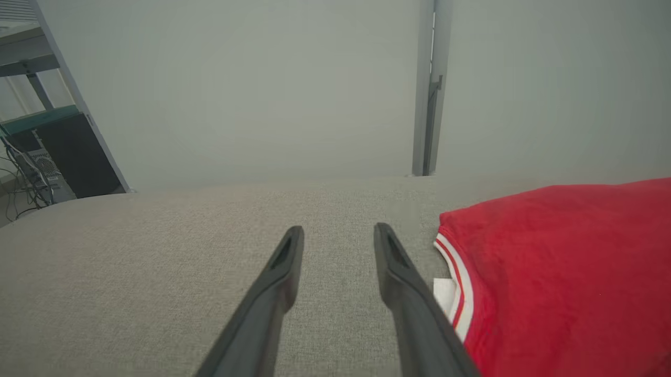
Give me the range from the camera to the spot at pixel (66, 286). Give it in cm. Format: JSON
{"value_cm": 28.3}
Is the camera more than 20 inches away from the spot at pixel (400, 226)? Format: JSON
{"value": false}
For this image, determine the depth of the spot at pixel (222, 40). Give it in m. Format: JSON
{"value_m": 0.597}
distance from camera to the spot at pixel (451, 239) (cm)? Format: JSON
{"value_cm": 26.9}
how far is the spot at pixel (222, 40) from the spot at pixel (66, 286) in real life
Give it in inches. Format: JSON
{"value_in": 22.0}
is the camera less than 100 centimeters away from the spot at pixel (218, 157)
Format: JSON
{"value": true}
